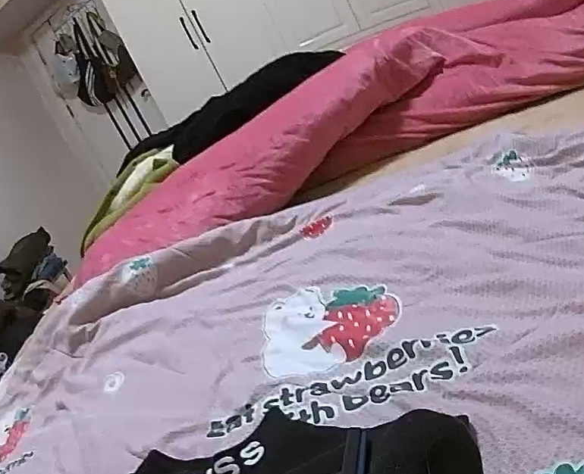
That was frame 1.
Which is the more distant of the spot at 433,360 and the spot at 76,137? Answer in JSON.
{"value": "spot at 76,137"}
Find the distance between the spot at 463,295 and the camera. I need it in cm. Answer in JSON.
{"value_cm": 36.9}
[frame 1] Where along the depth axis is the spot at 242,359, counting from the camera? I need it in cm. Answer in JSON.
{"value_cm": 46.4}
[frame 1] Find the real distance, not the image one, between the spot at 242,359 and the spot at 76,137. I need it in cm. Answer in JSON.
{"value_cm": 333.8}
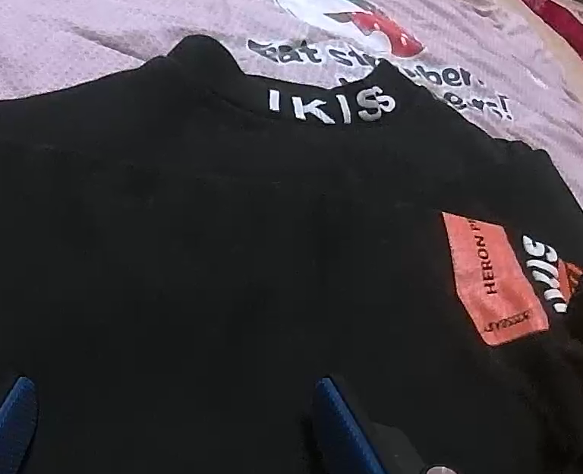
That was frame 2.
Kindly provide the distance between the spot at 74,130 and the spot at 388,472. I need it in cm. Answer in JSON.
{"value_cm": 16.0}
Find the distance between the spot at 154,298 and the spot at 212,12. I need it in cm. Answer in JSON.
{"value_cm": 22.8}
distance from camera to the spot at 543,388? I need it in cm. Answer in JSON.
{"value_cm": 17.2}
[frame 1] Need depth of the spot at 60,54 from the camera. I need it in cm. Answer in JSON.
{"value_cm": 293.0}
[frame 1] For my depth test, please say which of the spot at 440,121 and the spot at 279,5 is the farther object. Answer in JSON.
{"value": "spot at 279,5"}
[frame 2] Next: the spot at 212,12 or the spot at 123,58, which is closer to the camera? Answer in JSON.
{"value": "spot at 123,58"}
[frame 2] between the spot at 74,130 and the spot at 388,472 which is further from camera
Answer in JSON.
{"value": "spot at 74,130"}
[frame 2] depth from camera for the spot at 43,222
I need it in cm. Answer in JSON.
{"value_cm": 13.3}
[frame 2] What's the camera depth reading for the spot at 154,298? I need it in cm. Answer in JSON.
{"value_cm": 13.3}
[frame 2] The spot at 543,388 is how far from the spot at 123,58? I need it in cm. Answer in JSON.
{"value_cm": 25.4}
